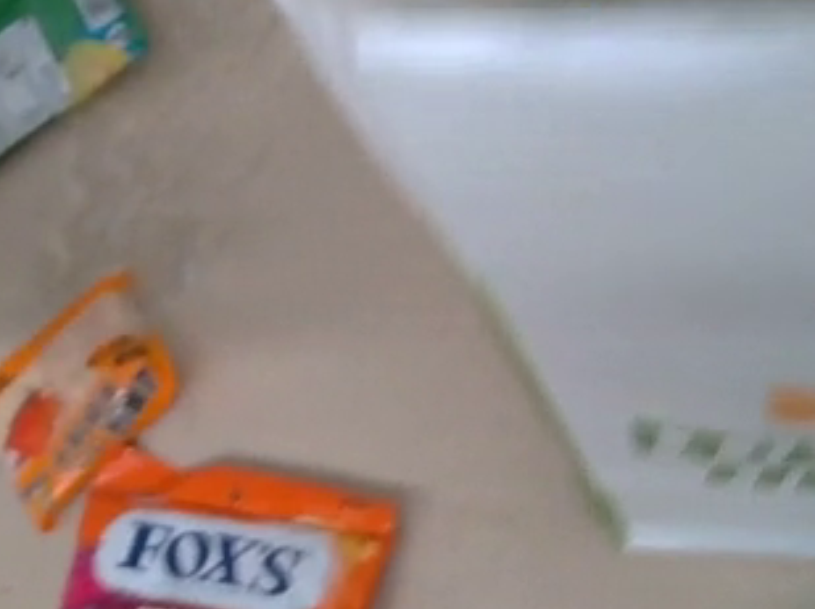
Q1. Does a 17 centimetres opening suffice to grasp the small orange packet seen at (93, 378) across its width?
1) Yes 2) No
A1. 1

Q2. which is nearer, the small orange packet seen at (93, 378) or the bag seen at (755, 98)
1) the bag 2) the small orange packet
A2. 1

